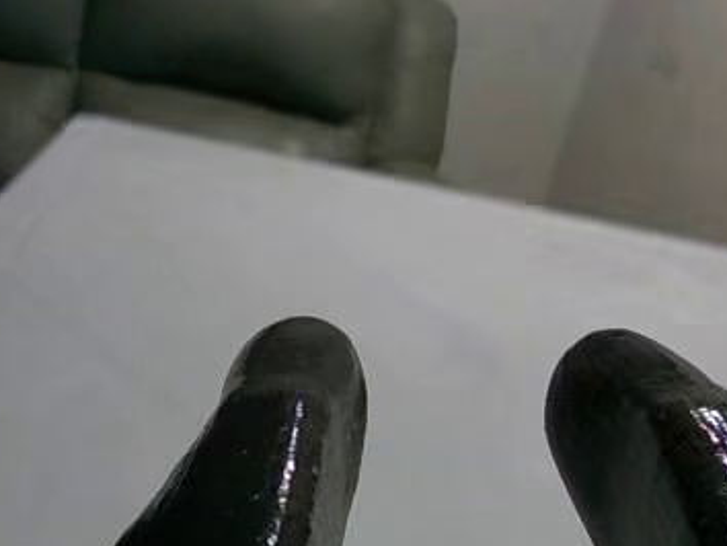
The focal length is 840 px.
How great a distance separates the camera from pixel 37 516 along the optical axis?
0.28 meters

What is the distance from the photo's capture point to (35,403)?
13.24 inches

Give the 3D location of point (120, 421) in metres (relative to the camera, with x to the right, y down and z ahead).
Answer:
(-0.096, 0.060, 0.338)

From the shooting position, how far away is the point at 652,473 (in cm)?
7.4

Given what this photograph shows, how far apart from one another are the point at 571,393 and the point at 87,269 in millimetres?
415

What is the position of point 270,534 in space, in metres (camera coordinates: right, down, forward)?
(-0.007, 0.019, 0.062)

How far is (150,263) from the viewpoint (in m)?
0.50

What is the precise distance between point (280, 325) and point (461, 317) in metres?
0.45

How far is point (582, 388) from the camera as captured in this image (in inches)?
3.70

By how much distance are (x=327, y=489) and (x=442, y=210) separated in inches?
29.00

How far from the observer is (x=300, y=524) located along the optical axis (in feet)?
0.21

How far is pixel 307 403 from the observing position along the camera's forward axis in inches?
3.00

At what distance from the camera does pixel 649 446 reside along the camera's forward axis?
7.5cm

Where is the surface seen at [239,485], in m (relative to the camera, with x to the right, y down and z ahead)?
(-0.010, 0.017, 0.066)

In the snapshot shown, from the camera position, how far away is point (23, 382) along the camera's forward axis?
0.35 meters
